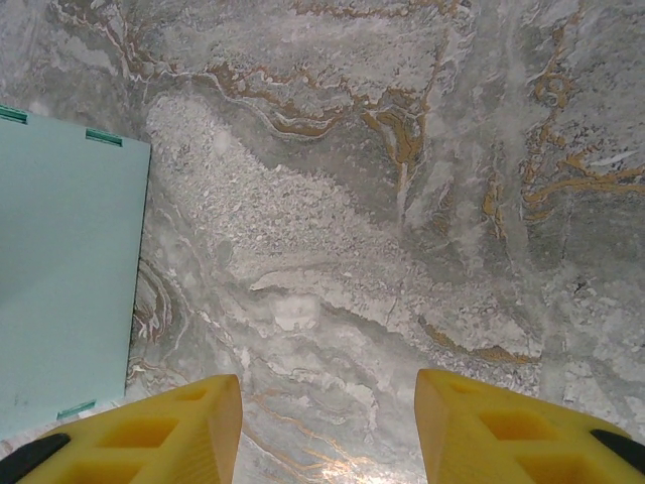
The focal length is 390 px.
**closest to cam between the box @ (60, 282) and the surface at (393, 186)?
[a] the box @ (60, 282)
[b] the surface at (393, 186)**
b

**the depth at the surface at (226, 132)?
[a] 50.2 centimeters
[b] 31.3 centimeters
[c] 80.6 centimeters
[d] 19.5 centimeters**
d

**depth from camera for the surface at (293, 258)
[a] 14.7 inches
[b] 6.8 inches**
b

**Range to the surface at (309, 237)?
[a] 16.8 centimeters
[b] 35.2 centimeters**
a

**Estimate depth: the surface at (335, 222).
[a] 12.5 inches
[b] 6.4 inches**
b

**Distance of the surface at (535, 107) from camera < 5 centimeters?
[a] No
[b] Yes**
a

